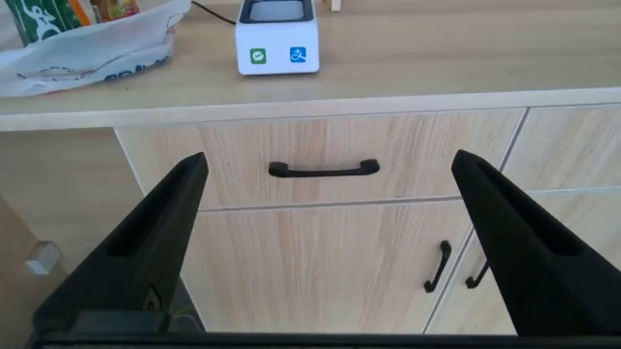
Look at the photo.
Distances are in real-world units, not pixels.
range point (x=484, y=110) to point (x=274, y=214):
0.292 metres
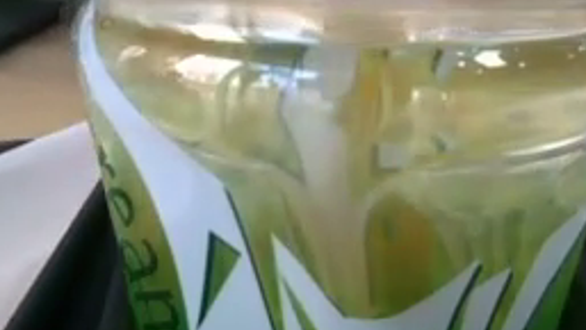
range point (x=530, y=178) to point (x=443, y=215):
0.009 metres
